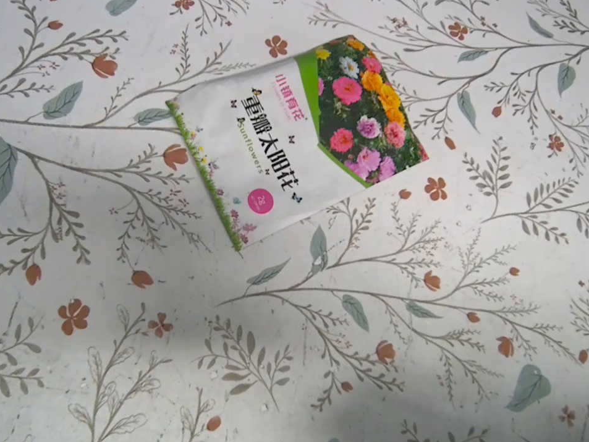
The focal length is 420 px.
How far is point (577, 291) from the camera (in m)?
0.269
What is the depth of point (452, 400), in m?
0.237
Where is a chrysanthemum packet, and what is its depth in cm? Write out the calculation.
Location: (295, 131)
Endpoints: (266, 65), (332, 204)
Apparent size = √((332 - 266)² + (204 - 65)²) = 154 px
Real size ≈ 10.0 cm
Depth = focal length × real size / apparent size = 420 × 10.0 / 154 = 27.3 cm
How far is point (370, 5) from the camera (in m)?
0.315
